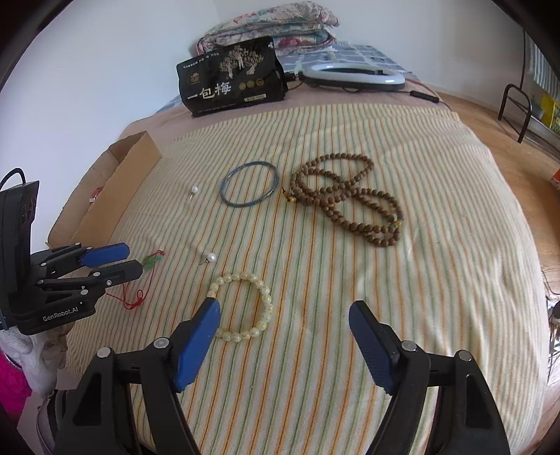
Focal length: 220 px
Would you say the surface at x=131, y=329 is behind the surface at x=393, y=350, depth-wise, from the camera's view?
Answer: Yes.
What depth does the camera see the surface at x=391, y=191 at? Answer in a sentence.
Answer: The surface at x=391, y=191 sits 19.3 cm from the camera.
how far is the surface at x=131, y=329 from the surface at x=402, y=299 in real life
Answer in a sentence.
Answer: The surface at x=131, y=329 lies at a distance from the surface at x=402, y=299 of about 25.4 cm.
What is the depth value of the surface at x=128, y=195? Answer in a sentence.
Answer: The image puts the surface at x=128, y=195 at a depth of 28.4 cm.
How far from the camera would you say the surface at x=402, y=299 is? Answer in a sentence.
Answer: The camera is separated from the surface at x=402, y=299 by 14.0 cm.
